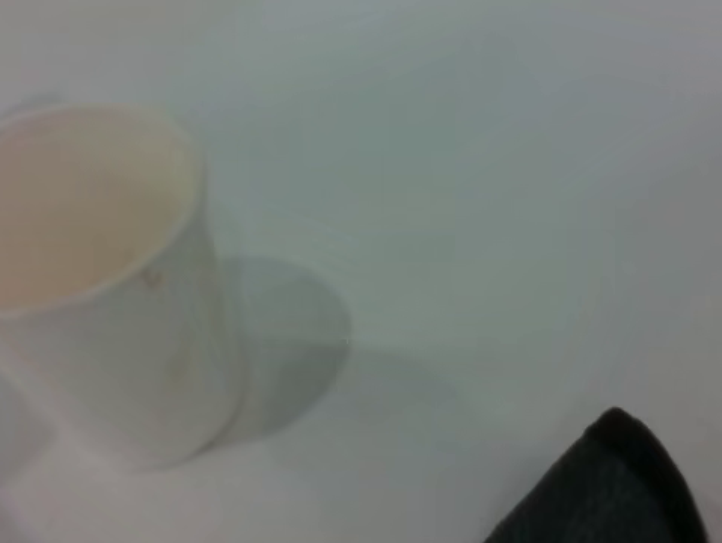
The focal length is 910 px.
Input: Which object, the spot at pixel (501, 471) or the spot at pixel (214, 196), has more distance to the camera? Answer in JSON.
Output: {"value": "spot at pixel (214, 196)"}
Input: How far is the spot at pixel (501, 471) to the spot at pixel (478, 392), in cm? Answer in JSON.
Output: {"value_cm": 2.6}
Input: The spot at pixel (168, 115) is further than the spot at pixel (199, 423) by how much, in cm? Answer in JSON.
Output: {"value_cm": 12.3}
